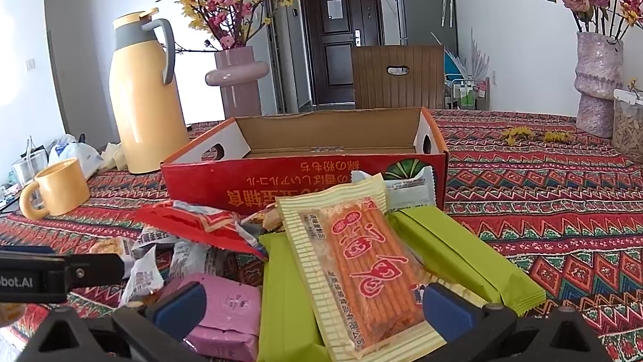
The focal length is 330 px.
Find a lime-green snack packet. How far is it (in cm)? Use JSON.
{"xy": [449, 250], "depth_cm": 21.2}
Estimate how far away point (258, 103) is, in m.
0.734
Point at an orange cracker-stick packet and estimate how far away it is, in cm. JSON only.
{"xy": [363, 280], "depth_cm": 20.1}
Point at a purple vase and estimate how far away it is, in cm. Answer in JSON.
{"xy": [236, 73], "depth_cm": 66.7}
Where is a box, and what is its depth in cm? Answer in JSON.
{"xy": [288, 169], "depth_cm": 33.6}
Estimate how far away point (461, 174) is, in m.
0.419
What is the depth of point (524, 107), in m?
1.310
